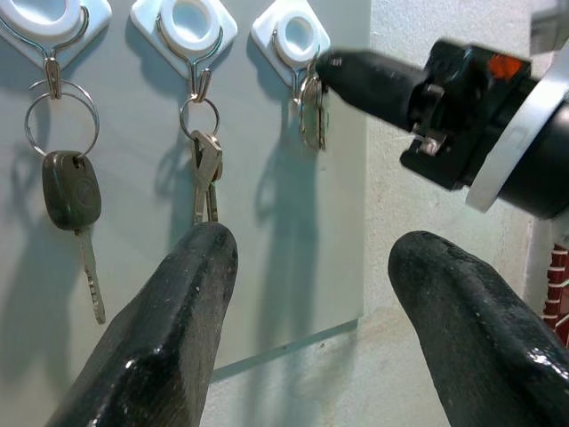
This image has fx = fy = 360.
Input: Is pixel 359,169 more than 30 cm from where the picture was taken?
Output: no
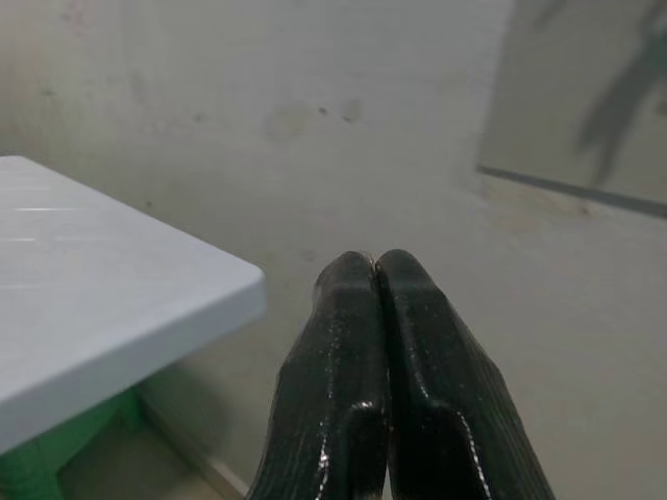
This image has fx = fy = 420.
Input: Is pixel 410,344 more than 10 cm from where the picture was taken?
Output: no
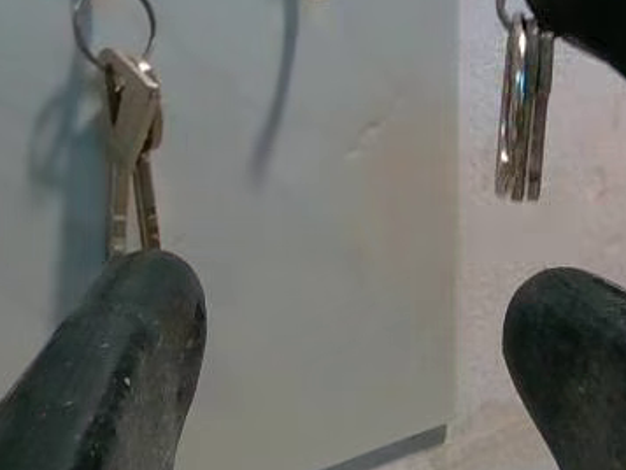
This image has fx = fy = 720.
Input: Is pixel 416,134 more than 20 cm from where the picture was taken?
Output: yes
